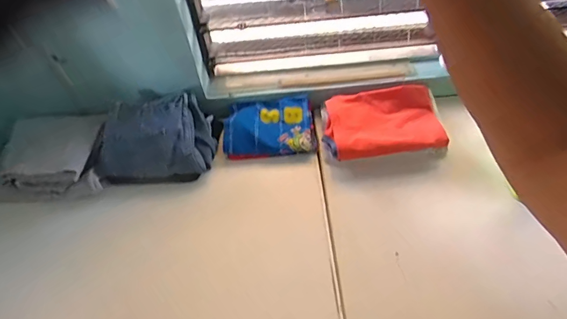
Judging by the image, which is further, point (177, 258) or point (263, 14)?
point (263, 14)

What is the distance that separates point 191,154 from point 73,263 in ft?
1.09

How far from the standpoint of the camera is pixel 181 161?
2.626ft

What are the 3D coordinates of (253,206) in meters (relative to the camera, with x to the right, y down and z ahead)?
(-0.071, 0.110, 0.865)

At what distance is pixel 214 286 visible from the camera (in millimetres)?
840

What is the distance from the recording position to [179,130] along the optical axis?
2.682ft

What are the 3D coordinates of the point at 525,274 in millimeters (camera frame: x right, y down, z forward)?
(384, 181, 579)

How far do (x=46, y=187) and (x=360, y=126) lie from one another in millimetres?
701

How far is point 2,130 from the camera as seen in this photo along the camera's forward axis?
0.87 meters

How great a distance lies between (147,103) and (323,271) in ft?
1.84

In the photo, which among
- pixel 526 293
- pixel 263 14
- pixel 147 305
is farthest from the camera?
pixel 263 14

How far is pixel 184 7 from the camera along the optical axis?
748 millimetres

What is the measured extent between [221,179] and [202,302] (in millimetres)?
278

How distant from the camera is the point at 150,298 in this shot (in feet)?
2.61

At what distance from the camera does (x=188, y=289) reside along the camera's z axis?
826 millimetres

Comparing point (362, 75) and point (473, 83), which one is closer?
point (473, 83)

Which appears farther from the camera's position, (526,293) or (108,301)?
(108,301)

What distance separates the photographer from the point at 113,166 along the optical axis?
2.675 ft

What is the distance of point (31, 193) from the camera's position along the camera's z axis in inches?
31.42

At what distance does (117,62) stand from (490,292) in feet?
2.89

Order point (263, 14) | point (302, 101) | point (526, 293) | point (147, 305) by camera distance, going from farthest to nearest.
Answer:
point (263, 14), point (302, 101), point (147, 305), point (526, 293)

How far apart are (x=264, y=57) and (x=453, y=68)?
79.2cm

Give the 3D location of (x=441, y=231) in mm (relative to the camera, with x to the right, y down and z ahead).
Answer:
(283, 129, 655)
